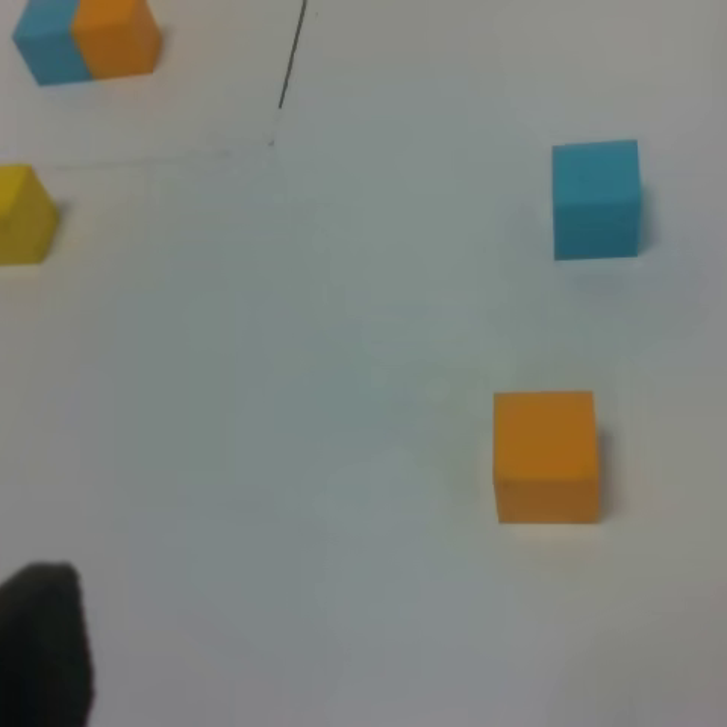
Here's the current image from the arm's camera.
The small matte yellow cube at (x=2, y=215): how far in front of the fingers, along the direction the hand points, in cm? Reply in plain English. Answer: Close to 38.2 cm.
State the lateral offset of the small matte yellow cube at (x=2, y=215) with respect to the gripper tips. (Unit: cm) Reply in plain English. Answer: Should be 18.4 cm to the left.
